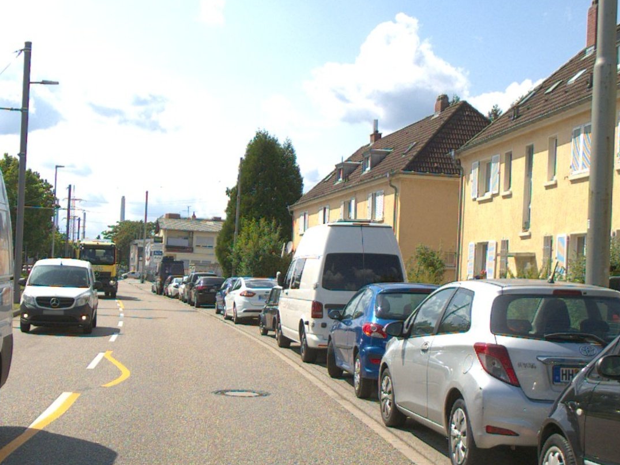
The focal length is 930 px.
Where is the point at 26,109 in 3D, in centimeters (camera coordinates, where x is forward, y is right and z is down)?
(3674, -1136, -469)

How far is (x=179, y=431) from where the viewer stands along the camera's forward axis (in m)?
8.86

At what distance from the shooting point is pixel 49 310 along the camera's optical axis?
73.1 ft

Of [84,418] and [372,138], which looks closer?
[84,418]

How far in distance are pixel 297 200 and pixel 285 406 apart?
187 ft

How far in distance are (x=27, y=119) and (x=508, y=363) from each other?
3272cm

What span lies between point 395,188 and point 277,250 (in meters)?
26.5

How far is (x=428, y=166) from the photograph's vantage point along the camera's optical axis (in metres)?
45.0

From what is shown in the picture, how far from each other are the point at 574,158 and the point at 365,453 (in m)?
21.2

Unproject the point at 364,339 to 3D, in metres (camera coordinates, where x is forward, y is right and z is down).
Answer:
(11.74, 0.68, 1.28)

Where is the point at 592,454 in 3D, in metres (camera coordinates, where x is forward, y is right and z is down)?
(6.13, 1.82, 1.37)

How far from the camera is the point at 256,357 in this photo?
17.2 m

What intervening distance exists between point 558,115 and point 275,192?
51921mm

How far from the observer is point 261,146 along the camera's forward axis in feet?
263

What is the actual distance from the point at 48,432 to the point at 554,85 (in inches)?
1090

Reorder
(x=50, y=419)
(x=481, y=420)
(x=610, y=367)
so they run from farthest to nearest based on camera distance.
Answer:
(x=50, y=419) → (x=481, y=420) → (x=610, y=367)

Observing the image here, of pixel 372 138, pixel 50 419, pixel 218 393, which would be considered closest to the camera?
pixel 50 419

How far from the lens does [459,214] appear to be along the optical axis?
37256 mm

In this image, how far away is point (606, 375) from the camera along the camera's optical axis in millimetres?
5386

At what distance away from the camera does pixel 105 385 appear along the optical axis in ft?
41.0

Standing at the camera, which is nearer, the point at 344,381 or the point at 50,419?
the point at 50,419

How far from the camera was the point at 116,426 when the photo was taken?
9.06m

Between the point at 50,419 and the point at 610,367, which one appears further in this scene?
the point at 50,419
